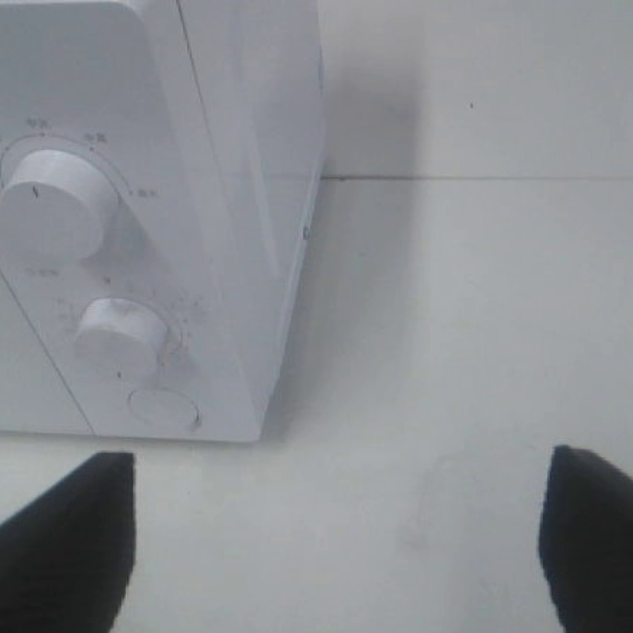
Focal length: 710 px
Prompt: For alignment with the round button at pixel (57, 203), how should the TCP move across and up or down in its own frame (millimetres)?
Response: left 94; up 20

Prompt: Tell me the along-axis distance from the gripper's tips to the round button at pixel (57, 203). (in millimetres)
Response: 146

